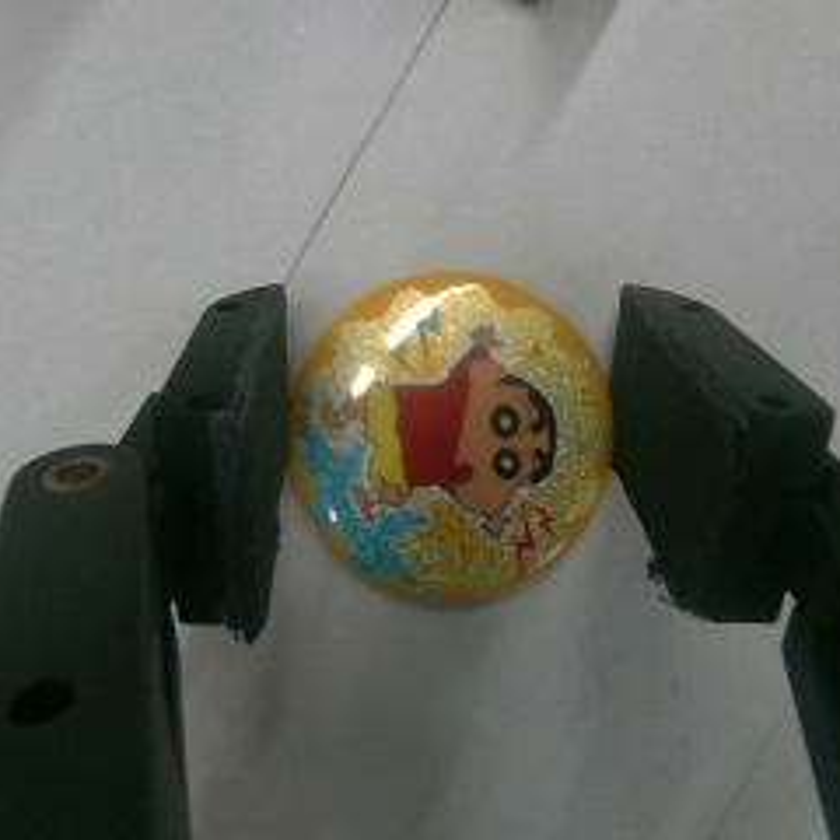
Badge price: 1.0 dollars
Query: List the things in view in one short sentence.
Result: A round badge with a cartoon character and two dark gripper jaws are in view over a pale surface.
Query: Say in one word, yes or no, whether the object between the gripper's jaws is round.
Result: Yes
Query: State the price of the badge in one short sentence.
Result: The badge costs 1.0 dollars.
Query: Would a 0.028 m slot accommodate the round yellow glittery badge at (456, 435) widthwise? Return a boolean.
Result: False
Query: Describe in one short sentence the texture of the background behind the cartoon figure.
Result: The background behind the cartoon figure is sparkly with glitter.
